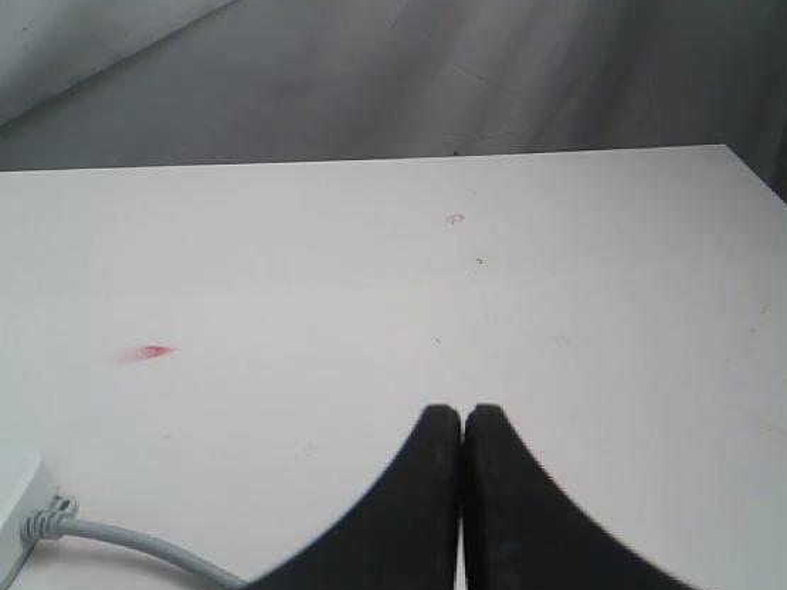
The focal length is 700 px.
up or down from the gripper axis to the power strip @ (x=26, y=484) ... down
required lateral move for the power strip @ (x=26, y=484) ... left
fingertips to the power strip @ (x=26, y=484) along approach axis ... 0.16 m
